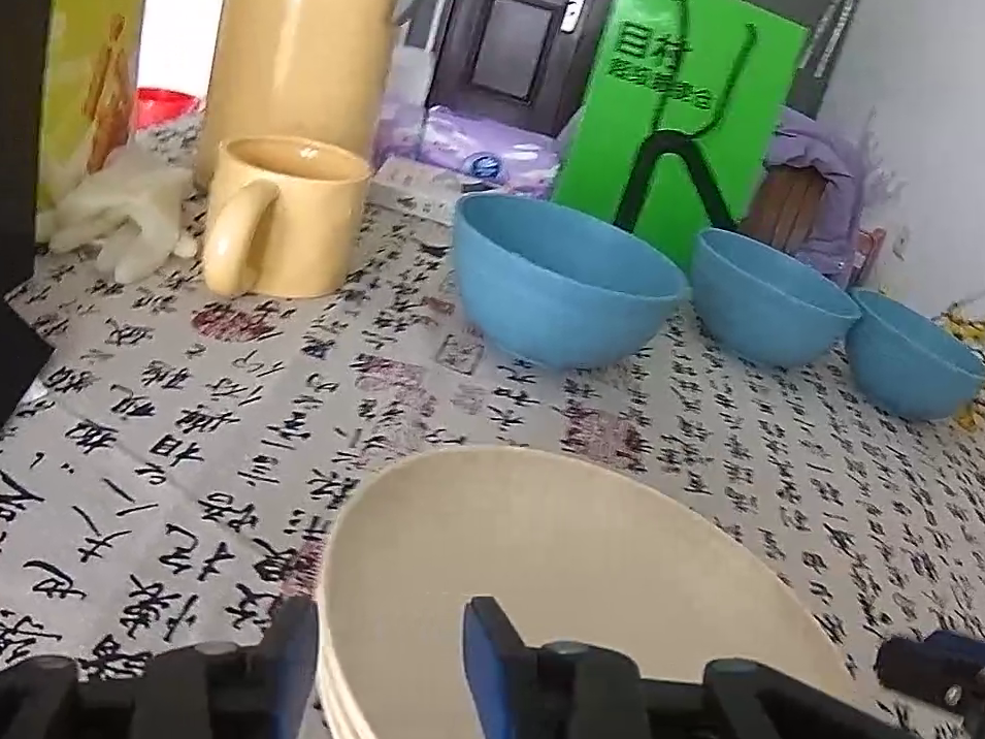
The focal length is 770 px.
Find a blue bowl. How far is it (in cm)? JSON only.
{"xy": [564, 289], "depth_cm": 39.6}
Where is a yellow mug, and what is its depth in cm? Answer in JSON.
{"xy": [284, 201], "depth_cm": 41.8}
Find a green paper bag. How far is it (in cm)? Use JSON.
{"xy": [691, 75], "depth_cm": 59.6}
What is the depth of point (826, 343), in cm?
52.4
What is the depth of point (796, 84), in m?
2.667
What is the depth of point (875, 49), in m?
2.187
